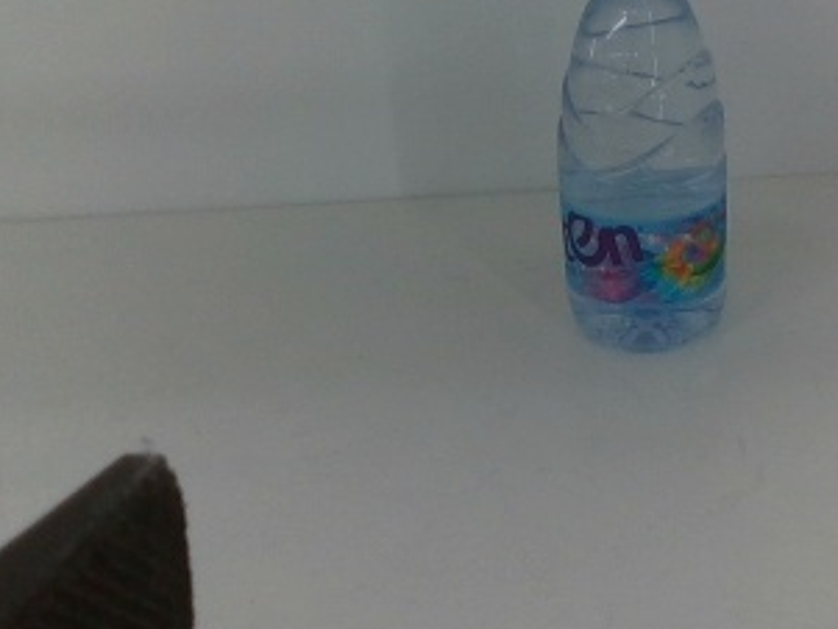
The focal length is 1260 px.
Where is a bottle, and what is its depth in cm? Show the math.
Position in the image: (644, 118)
Opposite edges: (560, 133), (722, 133)
Size in the image = 722 − 560 = 162 px
Actual size ≈ 6.1 cm
Distance from the camera = focal length × actual size / size in the image = 1260 × 6.1 / 162 = 47.4 cm
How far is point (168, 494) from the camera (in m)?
0.112
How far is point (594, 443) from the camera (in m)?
0.460
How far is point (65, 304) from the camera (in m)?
0.582
